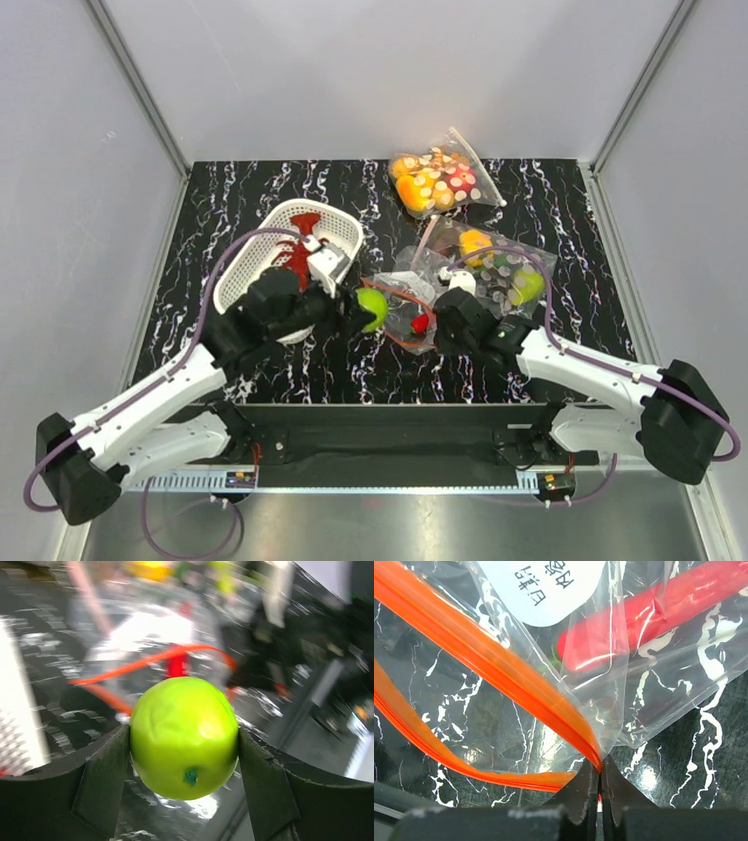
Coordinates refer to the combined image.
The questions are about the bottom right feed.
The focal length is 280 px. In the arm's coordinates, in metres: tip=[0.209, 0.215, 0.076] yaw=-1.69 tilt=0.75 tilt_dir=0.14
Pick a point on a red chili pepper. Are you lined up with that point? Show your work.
Red chili pepper: pixel (672, 606)
Where the gripper would land if lowered vertically: (621, 736)
Error right in the picture ≈ 0.036 m
Error up in the picture ≈ 0.090 m
Picture right, in the arm's axes = (cos(yaw), sin(yaw)) = (cos(-1.69), sin(-1.69)) = (-0.119, -0.993)
Picture up, in the arm's axes = (-sin(yaw), cos(yaw)) = (0.993, -0.119)
Move = error right · picture right + error up · picture up = 0.036 · (-0.119, -0.993) + 0.090 · (0.993, -0.119) = (0.085, -0.046) m
New position = tip + move = (0.209, 0.215) + (0.085, -0.046) = (0.294, 0.169) m
Length of the move = √(0.085² + (-0.046)²) = 0.097 m
Lined up (within 0.02 m)? 0.097 ≥ 0.02, so no
